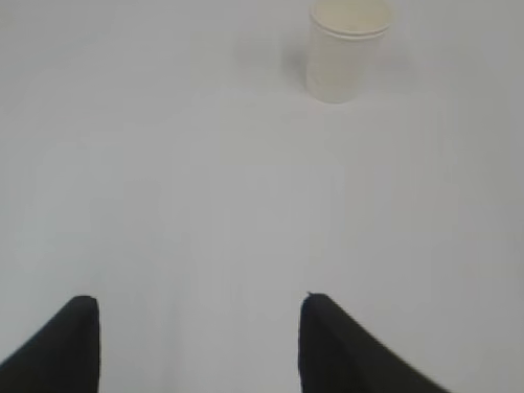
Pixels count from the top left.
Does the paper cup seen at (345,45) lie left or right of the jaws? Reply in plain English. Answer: The paper cup seen at (345,45) lies to the gripper's right.
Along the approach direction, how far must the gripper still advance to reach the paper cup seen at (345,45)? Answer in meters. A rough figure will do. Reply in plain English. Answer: The remaining forward travel before the fingers are even with the paper cup seen at (345,45) is 0.38 meters.
